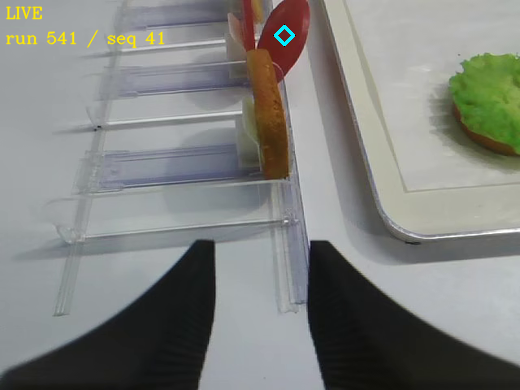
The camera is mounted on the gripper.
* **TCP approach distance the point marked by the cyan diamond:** 27.6 cm.
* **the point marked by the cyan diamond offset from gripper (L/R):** 2.3 cm to the right.
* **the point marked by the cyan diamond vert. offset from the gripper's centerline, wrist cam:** 5.7 cm up.
